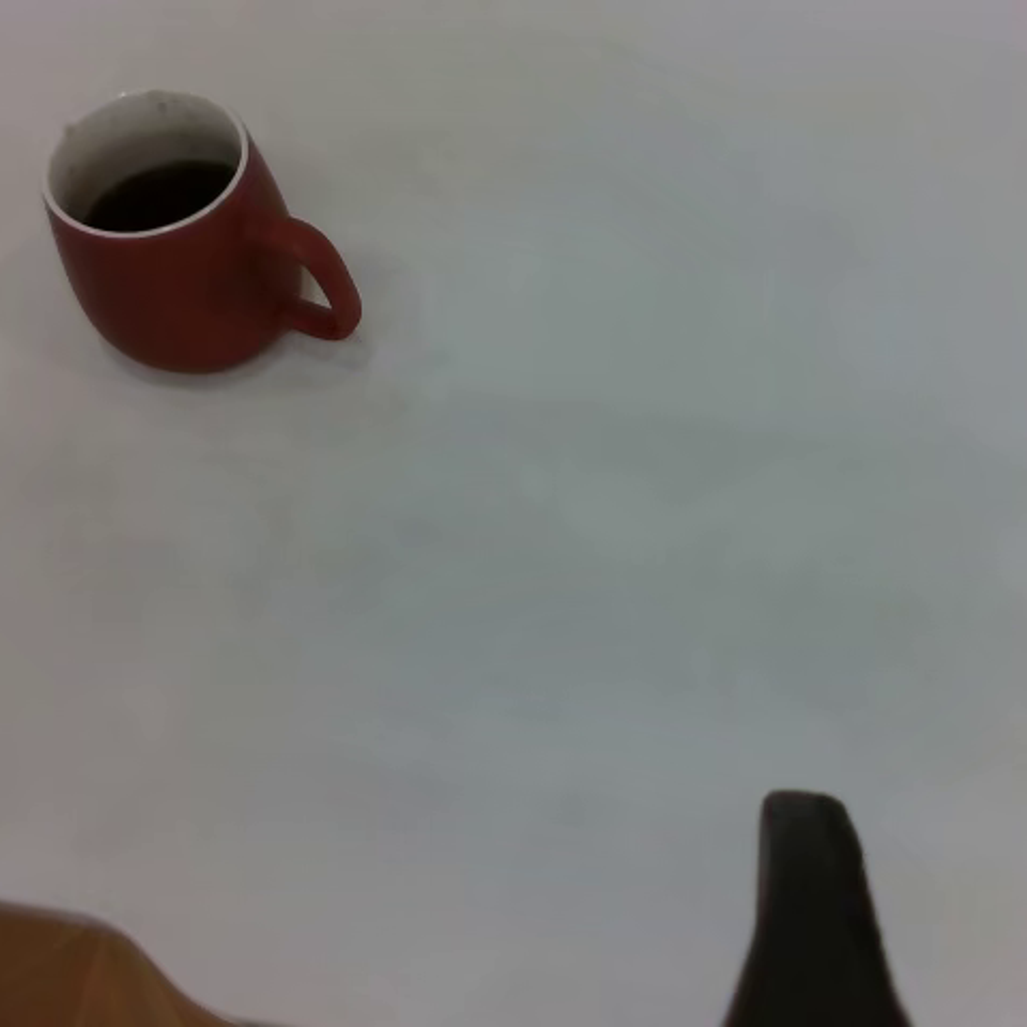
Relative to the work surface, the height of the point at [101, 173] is 5.9 cm.
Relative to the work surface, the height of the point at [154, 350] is 2.1 cm.
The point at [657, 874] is 0.0 cm above the work surface.
